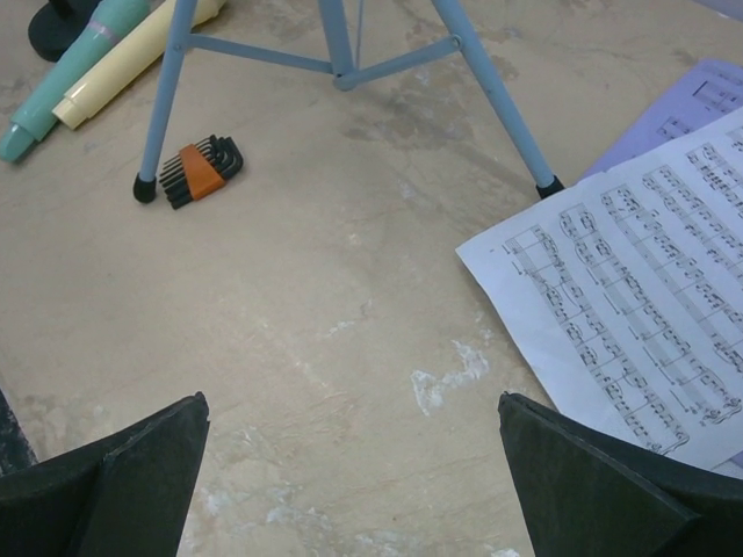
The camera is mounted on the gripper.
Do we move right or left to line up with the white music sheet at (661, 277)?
Right, no doubt.
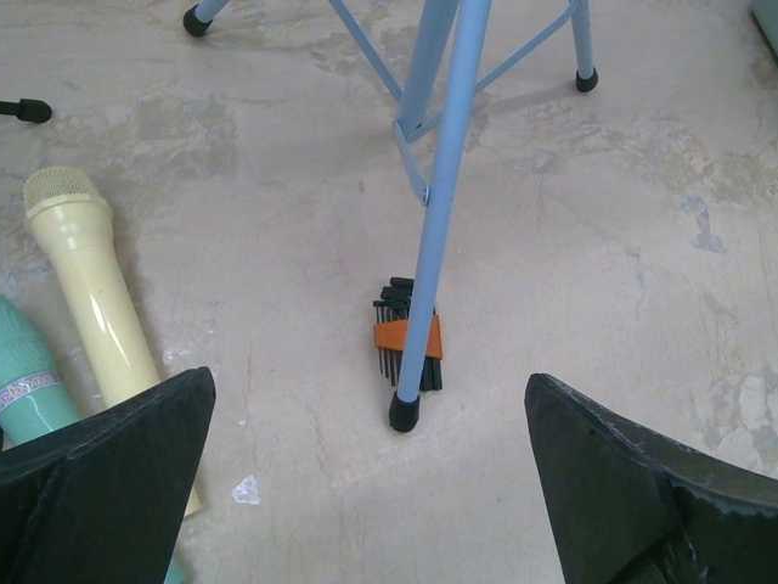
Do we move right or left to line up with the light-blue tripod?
Right, no doubt.
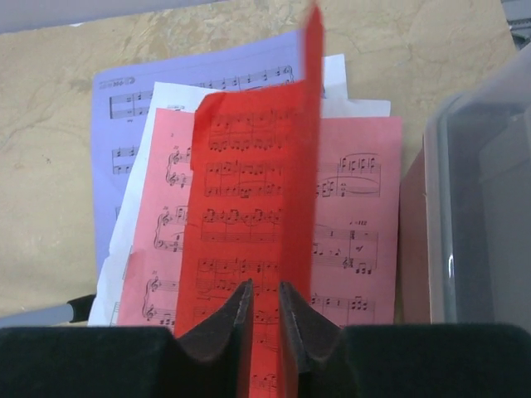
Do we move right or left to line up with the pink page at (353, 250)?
Right, no doubt.
